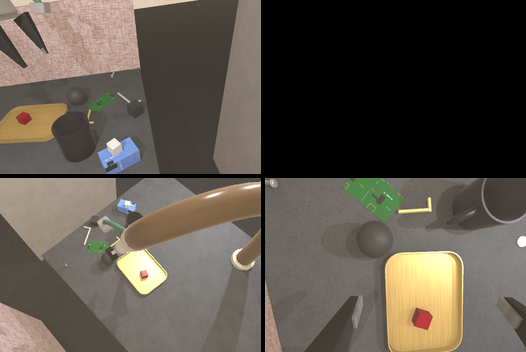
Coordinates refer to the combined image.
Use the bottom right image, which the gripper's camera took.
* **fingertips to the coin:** 29 cm
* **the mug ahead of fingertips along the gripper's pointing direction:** 20 cm
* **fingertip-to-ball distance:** 13 cm
